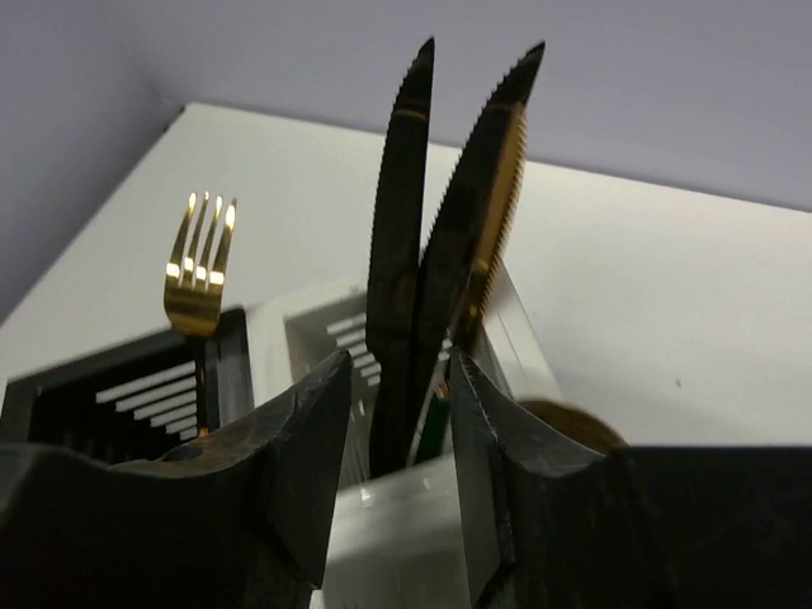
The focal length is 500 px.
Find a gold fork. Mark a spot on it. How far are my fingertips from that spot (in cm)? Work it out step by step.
Where the fingertips would meet: pixel (398, 364), depth ≈ 14.9 cm
Gold fork: pixel (193, 284), depth ≈ 18.6 cm
Forward = object depth - fingertip depth = 18.6 - 14.9 = 3.7 cm
Right of the fingertips ≈ -7.8 cm
Down from the fingertips ≈ -2.5 cm
Straight-line distance = √(forward² + right² + down²) = √(3.7² + (-7.8)² + (-2.5)²) = 9.0 cm
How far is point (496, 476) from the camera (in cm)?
6.4
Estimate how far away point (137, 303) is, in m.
0.386
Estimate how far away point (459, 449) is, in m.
0.114
